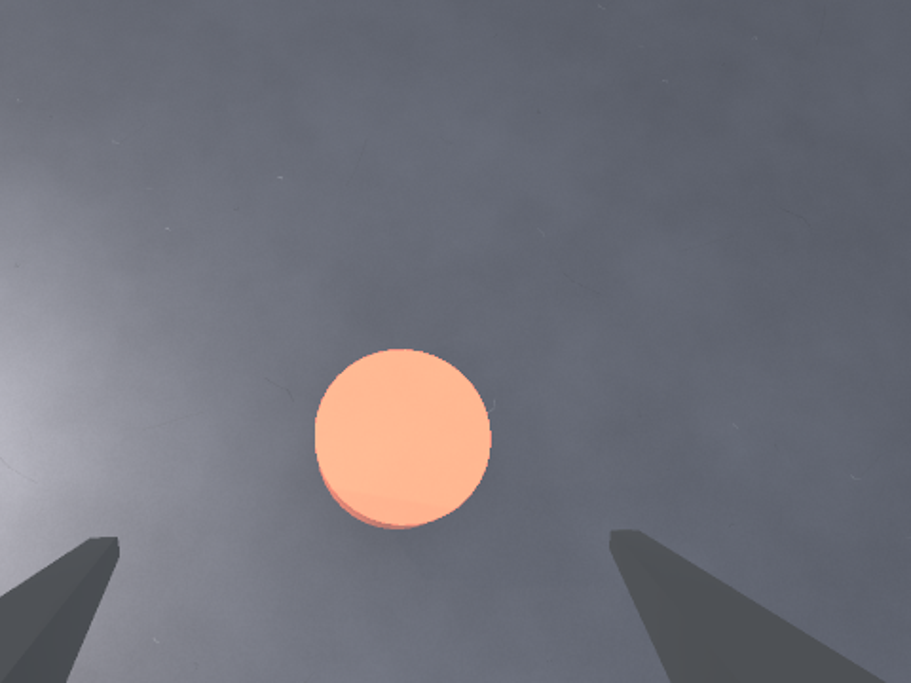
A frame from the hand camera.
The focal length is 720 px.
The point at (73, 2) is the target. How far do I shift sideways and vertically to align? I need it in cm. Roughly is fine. Left: 10 cm and up: 12 cm
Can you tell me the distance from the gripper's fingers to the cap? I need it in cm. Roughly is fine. ~5 cm
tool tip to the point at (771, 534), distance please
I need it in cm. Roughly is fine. ~14 cm
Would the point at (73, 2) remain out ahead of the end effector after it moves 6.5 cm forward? Yes
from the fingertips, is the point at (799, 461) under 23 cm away Yes
